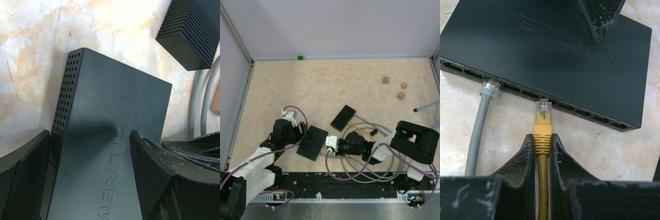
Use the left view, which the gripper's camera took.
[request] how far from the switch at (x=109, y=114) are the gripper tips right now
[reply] 21 mm
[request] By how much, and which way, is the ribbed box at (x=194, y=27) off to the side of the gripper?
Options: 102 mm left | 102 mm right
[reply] 102 mm right
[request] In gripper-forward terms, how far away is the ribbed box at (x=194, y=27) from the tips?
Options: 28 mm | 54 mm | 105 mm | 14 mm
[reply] 105 mm
